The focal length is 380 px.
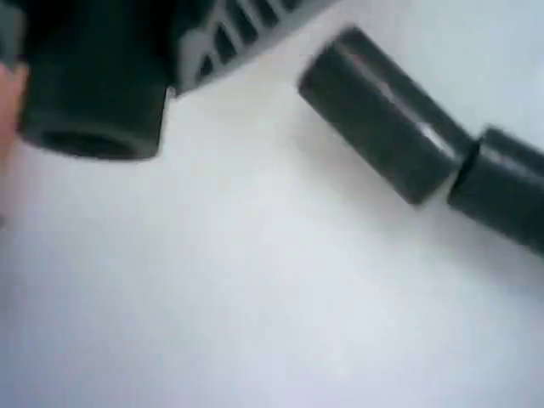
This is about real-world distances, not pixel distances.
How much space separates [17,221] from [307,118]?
6.17 inches

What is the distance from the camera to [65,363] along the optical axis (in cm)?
19.3

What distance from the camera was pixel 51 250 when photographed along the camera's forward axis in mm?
190

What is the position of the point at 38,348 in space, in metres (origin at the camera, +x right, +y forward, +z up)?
(-0.112, 0.190, -0.074)

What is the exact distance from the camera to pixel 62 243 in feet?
0.627

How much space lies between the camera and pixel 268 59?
21.2 cm

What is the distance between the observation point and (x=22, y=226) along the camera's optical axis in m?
0.187

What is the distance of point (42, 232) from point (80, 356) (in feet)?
0.214

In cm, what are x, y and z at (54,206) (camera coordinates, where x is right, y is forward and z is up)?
(-10.4, 19.0, -0.4)

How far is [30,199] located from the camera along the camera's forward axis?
0.614 feet

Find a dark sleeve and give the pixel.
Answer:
(86, 94)

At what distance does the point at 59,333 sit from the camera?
0.192 metres

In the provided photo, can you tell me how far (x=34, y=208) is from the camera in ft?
0.616
